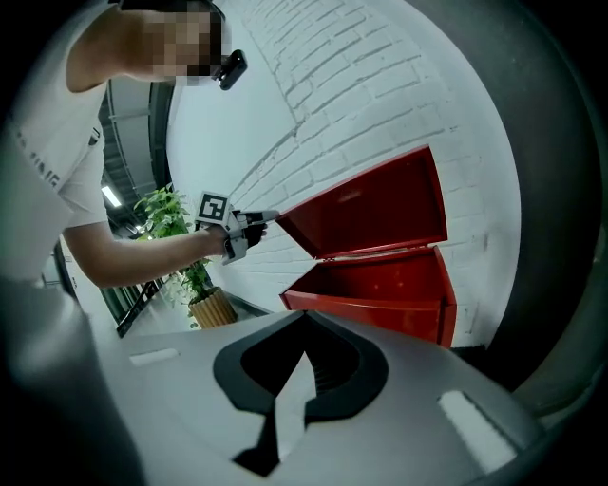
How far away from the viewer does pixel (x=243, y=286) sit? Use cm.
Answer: Roughly 120.8 cm from the viewpoint.
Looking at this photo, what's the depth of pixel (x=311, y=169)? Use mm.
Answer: It's roughly 399 mm from the lens.
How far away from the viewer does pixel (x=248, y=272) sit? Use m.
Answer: It's roughly 1.003 m from the lens.
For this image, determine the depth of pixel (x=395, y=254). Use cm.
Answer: The depth is 28.2 cm.
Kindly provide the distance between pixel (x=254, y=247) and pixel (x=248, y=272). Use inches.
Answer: It comes to 12.6 in.
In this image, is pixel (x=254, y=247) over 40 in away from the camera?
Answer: No
